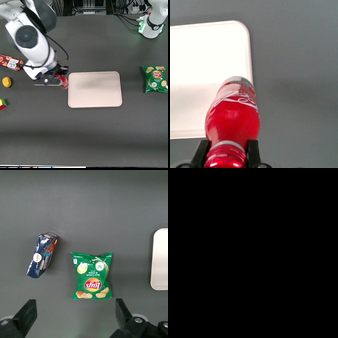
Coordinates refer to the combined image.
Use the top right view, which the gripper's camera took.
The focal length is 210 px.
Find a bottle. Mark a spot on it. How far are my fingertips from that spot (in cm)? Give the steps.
Where the fingertips would meet: at (226, 151), depth ≈ 15.5 cm
Bottle: at (231, 118), depth ≈ 16.8 cm
Ahead = object depth - fingertip depth = 16.8 - 15.5 = 1.3 cm
Right of the fingertips ≈ 0.4 cm
Down from the fingertips ≈ -2.2 cm
Straight-line distance = √(ahead² + right² + down²) = √(1.3² + 0.4² + (-2.2)²) = 2.6 cm
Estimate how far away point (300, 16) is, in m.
0.447
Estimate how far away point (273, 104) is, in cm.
49.6
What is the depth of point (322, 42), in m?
0.457
